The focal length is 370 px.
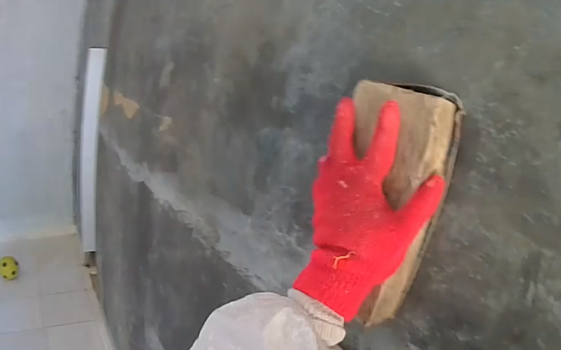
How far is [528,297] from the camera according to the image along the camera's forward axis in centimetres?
23.5

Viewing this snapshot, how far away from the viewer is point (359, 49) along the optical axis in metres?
0.39

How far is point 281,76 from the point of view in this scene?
504 mm

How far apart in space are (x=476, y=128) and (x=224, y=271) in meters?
0.50

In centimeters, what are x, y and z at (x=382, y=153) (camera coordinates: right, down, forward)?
(8.5, -1.9, 29.7)

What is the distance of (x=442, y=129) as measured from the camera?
0.914 ft

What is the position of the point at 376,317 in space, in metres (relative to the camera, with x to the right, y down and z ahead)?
(0.094, 0.133, 0.322)

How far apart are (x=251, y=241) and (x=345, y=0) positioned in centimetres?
38.1

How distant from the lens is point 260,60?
1.792ft

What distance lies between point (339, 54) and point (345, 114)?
0.400 feet

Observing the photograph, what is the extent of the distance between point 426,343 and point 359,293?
109 mm

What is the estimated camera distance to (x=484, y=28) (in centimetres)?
26.6

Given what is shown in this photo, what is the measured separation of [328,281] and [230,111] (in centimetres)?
41.0

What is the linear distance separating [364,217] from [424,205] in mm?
51

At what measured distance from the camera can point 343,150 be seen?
31.8 centimetres

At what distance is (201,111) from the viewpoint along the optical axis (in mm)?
718

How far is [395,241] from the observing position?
276 millimetres

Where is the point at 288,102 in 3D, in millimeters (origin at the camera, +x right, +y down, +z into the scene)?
(11, -99, 491)
